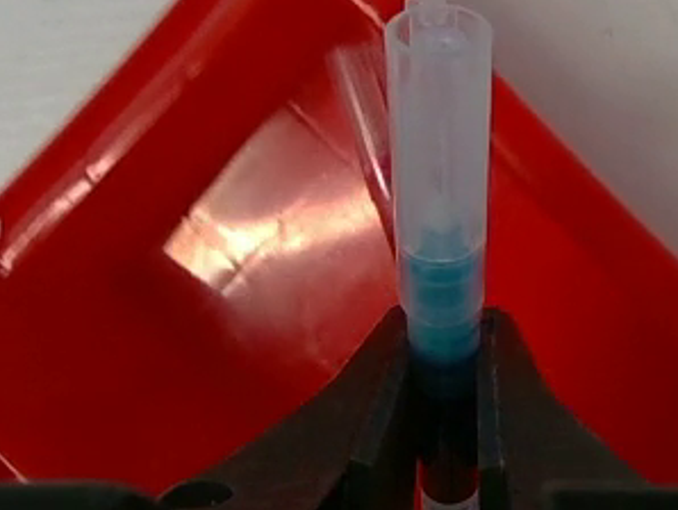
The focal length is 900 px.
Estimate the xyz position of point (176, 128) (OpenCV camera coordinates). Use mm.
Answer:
(-36, -29, 211)

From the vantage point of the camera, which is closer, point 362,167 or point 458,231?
point 458,231

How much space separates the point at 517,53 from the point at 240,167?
7.7cm

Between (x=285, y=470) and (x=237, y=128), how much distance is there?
0.15 m

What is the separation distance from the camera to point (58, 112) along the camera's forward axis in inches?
9.91

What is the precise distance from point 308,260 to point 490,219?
0.05 m

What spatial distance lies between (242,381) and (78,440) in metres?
0.06

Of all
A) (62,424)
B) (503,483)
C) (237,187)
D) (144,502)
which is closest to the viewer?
(144,502)

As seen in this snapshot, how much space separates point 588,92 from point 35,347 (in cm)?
14.2

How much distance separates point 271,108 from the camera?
0.23 m

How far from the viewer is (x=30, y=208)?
0.21m

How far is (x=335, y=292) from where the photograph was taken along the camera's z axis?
9.29 inches

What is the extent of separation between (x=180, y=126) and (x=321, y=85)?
38 mm

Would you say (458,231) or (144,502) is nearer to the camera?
(144,502)

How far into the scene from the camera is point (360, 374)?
11.3 cm

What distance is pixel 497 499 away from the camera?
0.08 m

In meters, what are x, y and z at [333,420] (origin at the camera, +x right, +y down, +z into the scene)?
(0.000, 0.018, 0.098)

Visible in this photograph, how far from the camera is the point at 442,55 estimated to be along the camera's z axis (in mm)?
97

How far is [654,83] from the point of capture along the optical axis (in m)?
0.21

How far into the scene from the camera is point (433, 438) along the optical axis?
5.23 inches

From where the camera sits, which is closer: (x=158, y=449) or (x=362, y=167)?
(x=158, y=449)

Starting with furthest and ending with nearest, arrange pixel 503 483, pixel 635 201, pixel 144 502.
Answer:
pixel 635 201, pixel 503 483, pixel 144 502

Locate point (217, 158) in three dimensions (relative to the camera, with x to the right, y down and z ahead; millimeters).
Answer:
(-30, -24, 232)
